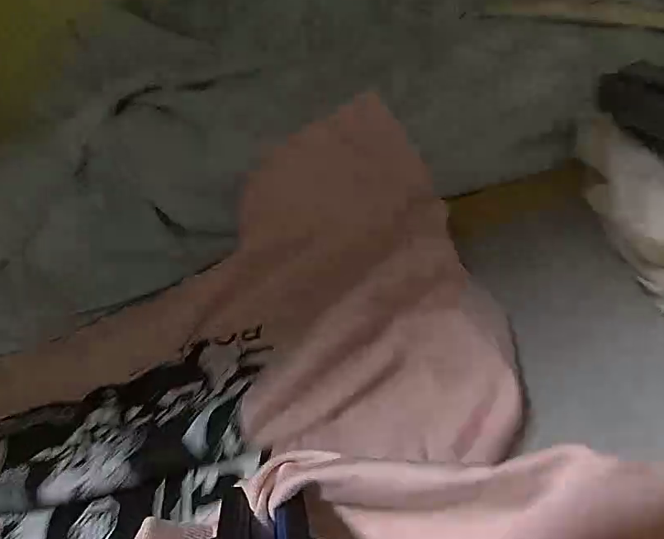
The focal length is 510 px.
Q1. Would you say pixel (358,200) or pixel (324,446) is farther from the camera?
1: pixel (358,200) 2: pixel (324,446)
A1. 1

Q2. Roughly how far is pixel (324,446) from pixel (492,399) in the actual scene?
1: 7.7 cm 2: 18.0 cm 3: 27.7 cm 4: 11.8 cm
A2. 1

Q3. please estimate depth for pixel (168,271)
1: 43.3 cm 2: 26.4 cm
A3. 1

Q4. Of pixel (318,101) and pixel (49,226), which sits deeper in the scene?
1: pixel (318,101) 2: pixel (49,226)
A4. 2

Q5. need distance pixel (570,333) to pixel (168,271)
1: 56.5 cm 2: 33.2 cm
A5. 2

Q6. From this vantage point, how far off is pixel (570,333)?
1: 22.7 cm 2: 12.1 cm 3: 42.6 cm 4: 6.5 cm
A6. 1

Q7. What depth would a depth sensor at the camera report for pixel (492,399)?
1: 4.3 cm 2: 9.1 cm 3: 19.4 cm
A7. 3

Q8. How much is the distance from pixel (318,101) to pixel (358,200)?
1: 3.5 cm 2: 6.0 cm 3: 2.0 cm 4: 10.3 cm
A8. 4

